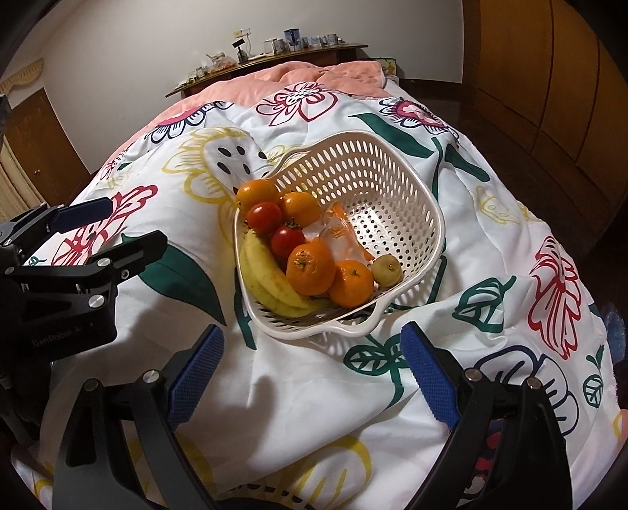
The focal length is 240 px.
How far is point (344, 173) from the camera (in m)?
0.243
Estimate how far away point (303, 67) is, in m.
0.876
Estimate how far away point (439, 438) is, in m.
0.097
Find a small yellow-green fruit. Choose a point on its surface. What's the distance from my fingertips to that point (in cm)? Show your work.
Where the fingertips would meet: at (313, 325), depth ≈ 12.9 cm
Small yellow-green fruit: at (387, 271), depth ≈ 19.4 cm
Forward = object depth - fingertip depth = 19.4 - 12.9 = 6.5 cm
Right of the fingertips ≈ 6.1 cm
Down from the fingertips ≈ -2.6 cm
Distance = √(forward² + right² + down²) = √(6.5² + 6.1² + (-2.6)²) = 9.3 cm
